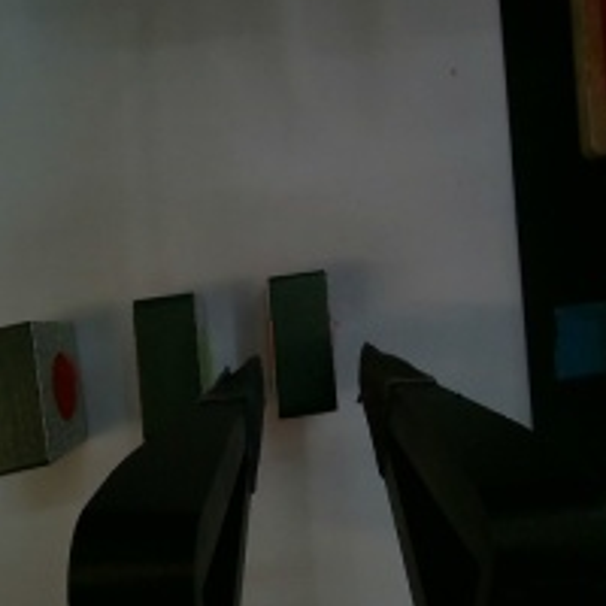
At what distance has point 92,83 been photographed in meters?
0.182

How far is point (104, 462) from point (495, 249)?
0.544ft

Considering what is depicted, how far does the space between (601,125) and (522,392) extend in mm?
84

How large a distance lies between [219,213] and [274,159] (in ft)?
0.088

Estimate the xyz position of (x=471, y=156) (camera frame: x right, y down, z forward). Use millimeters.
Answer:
(68, -44, 194)

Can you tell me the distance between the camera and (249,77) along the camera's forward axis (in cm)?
18.8

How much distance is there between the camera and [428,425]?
0.312 ft

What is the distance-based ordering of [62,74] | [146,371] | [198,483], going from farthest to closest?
1. [62,74]
2. [146,371]
3. [198,483]

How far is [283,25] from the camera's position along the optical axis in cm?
19.0

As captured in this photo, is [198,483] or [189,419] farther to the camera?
[189,419]

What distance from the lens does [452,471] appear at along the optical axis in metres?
0.083

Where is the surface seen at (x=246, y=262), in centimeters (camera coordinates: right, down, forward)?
(-2.2, -1.2, 18.4)

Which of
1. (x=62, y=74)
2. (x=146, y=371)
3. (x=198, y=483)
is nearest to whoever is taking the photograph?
(x=198, y=483)

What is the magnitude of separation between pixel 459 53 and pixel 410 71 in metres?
0.021

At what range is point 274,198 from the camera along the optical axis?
0.186m

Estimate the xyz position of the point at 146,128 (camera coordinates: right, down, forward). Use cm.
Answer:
(-6.1, -5.1, 18.3)

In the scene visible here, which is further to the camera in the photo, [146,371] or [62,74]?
[62,74]

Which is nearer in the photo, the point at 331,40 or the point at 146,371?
the point at 146,371

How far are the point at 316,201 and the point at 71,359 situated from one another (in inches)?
4.03

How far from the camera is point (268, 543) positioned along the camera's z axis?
181 millimetres

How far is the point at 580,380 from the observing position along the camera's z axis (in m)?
0.193

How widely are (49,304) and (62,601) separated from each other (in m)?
0.085

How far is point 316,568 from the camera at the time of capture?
18.2 centimetres
